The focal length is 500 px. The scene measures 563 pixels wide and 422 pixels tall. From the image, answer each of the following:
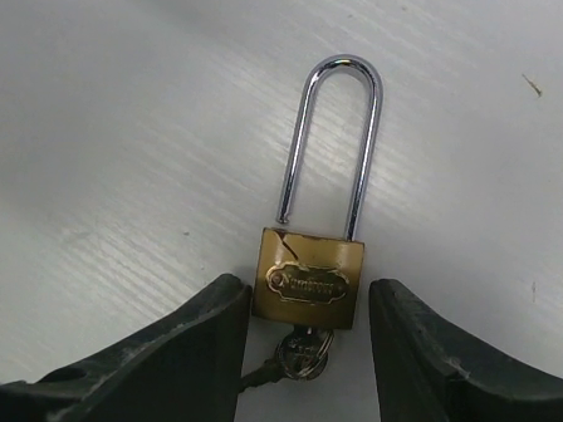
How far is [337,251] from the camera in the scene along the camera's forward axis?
138 millimetres

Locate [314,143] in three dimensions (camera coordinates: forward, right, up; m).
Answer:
(0.151, 0.010, 0.020)

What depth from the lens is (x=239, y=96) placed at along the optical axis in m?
0.15

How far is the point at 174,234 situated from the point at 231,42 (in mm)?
61

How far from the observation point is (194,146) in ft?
0.50

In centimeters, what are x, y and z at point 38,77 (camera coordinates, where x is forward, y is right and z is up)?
(15.7, -7.4, 4.1)

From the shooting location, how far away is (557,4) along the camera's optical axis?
14.6 centimetres

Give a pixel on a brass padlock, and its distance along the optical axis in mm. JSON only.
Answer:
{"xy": [309, 278], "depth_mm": 138}

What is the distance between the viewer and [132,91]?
155 millimetres

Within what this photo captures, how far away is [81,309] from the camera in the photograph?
0.16 meters

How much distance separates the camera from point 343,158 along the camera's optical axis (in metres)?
0.15

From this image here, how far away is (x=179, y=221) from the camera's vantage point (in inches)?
6.05

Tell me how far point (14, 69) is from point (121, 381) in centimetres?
12.6

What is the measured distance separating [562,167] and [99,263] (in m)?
0.15

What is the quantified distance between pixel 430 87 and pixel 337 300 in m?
0.07
